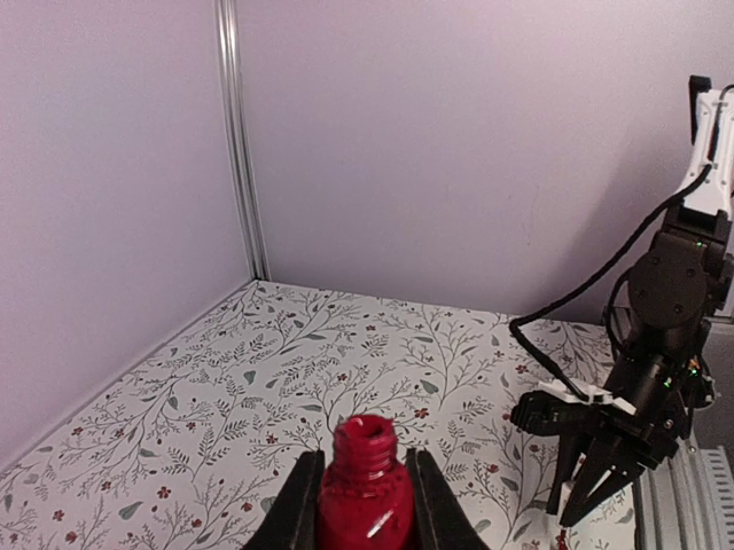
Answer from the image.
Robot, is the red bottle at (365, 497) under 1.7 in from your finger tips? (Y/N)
Y
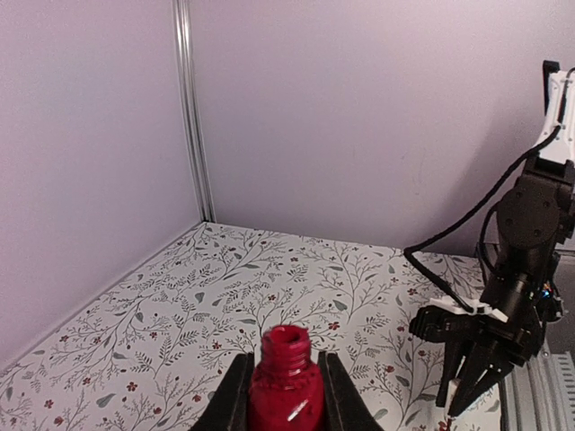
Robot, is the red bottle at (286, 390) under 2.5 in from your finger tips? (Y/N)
Y
